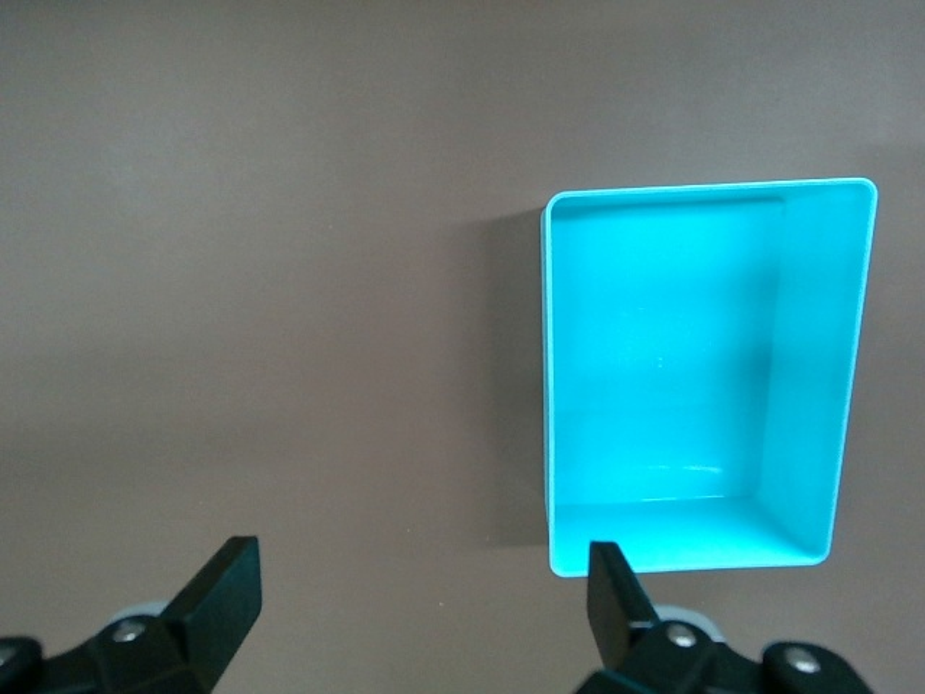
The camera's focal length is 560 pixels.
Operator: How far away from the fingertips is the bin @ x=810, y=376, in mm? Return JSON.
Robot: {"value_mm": 441}
